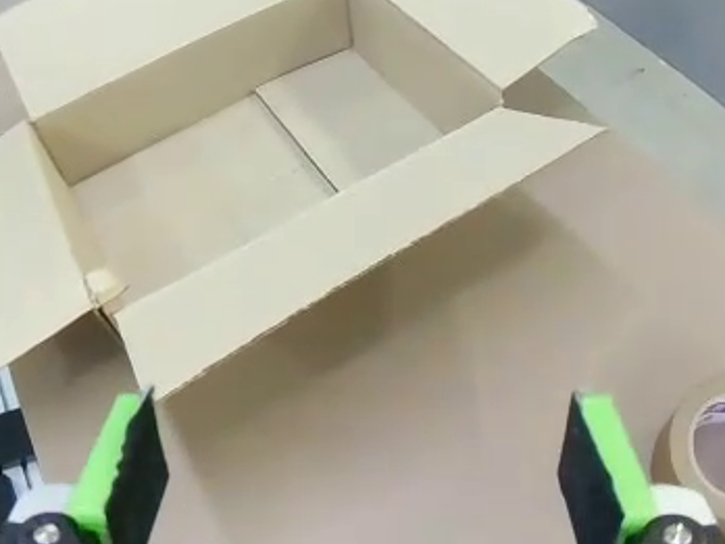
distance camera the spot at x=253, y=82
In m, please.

Estimated at 0.753 metres.

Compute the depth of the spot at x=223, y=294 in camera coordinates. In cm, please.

Around 47.3 centimetres.

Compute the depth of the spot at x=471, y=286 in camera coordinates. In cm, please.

60.7 centimetres, roughly.

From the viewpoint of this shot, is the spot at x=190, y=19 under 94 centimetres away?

Yes.

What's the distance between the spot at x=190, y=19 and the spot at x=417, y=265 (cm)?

Approximately 32.4 centimetres.

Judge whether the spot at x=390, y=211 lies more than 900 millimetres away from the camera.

No.

